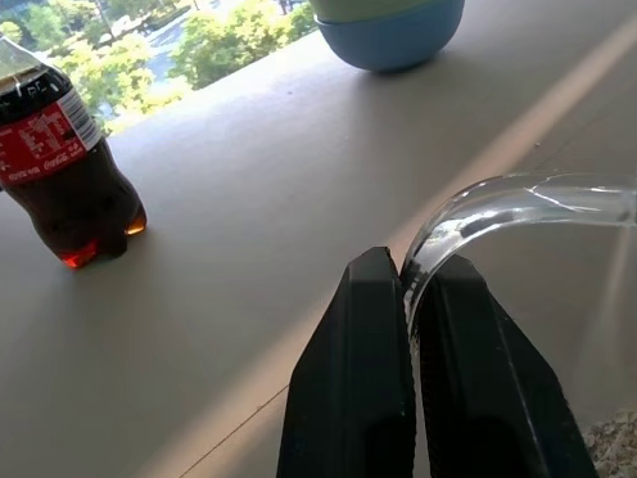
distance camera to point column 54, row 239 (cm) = 29.6
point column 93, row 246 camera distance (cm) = 30.3
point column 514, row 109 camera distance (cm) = 29.7
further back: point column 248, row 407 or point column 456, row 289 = point column 248, row 407
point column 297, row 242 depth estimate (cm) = 25.7
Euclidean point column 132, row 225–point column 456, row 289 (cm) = 27.6
